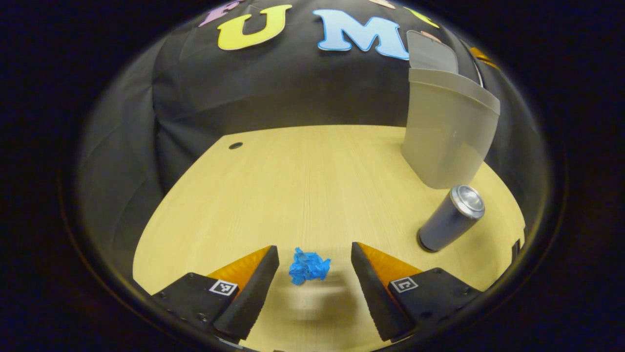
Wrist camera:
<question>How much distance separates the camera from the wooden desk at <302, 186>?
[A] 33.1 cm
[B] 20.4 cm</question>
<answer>A</answer>
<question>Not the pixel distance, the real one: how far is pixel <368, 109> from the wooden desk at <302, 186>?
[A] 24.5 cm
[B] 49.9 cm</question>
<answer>B</answer>
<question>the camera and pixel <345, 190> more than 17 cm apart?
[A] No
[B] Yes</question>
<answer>B</answer>
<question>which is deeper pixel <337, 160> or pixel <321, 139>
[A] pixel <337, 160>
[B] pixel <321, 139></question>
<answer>B</answer>
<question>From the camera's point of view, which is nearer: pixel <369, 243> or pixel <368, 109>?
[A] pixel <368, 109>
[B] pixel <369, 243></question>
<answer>B</answer>
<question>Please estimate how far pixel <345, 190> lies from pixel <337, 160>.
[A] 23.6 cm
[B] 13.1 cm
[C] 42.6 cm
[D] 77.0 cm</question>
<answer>B</answer>
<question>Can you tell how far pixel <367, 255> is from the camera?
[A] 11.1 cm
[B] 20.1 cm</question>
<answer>A</answer>
